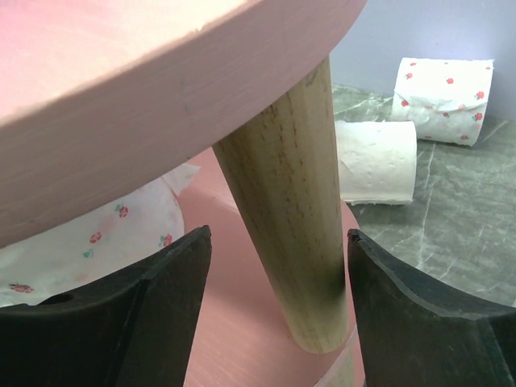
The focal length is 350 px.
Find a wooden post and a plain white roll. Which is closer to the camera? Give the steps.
Wooden post: at (275, 155), depth ≈ 8.8 cm
Plain white roll: at (377, 144), depth ≈ 39.6 cm
Depths: 8.8 < 39.6
Closer to the camera: wooden post
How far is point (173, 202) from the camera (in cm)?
22.6
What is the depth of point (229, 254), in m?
0.215
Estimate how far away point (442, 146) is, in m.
0.512
